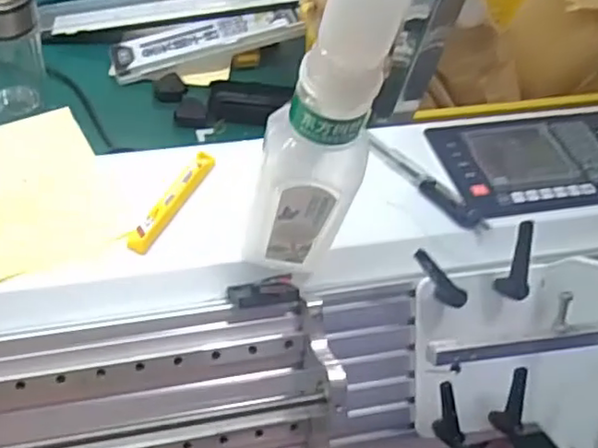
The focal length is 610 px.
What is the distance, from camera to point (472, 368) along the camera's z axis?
46.6 centimetres

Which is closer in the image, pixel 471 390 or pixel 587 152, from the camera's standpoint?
pixel 471 390

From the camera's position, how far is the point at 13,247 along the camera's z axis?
15.98 inches

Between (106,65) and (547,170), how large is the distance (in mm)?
504

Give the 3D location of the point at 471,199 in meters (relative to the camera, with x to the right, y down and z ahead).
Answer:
(0.122, -0.017, 0.493)

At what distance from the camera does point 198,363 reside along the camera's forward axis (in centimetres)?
38.8

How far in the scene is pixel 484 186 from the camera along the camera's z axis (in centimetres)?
50.5

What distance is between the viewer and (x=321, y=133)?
1.093 feet

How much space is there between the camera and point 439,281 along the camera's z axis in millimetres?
422

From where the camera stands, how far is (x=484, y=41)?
2.074ft

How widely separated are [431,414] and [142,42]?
1.798 ft

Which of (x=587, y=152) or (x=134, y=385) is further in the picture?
(x=587, y=152)

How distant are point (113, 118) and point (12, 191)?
29.5cm

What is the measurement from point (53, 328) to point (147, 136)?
345mm

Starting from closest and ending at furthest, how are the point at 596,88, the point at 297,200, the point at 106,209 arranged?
1. the point at 297,200
2. the point at 106,209
3. the point at 596,88

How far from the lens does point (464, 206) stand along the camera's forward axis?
19.02 inches

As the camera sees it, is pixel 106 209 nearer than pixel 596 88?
Yes

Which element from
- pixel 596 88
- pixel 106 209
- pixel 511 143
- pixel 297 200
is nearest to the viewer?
pixel 297 200

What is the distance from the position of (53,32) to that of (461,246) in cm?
57.8

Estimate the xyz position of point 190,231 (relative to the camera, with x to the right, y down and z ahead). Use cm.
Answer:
(-7.8, 0.6, 42.6)

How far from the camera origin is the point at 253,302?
394 mm

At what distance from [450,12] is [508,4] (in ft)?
1.196

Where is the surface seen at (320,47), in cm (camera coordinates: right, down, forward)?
(0.8, -8.7, 31.7)
